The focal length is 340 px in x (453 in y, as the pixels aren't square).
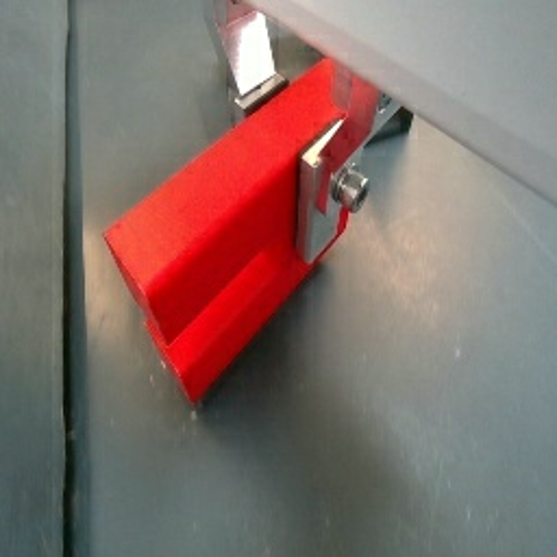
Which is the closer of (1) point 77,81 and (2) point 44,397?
(2) point 44,397

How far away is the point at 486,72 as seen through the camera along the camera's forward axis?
0.185ft

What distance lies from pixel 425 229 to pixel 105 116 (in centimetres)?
23.3

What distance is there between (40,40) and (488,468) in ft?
1.182

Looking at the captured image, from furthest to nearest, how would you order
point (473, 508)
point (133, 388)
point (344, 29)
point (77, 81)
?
point (77, 81)
point (133, 388)
point (473, 508)
point (344, 29)

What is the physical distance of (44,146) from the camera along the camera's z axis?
20.9cm

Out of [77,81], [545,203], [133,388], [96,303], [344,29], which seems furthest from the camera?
[77,81]

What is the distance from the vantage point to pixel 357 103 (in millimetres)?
122

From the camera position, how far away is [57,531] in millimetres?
121

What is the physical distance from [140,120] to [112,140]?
0.024 m

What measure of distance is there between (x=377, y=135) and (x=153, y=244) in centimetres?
17.7

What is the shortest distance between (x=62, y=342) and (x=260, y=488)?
10.3 centimetres

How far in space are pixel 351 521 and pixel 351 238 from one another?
0.358 feet

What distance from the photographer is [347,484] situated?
5.30 inches

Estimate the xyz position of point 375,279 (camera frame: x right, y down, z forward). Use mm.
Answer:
(55, 1, 180)

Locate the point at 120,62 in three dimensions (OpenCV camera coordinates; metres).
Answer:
(-0.131, -0.140, 0.291)

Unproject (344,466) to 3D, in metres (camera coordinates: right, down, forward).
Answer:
(0.030, 0.058, 0.138)

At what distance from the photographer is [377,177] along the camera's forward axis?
0.216 meters

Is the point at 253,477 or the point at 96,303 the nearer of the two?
the point at 253,477

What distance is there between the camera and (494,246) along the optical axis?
0.187 metres

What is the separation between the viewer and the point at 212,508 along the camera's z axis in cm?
13.2

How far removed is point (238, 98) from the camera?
0.459 feet

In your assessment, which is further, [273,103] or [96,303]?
[96,303]
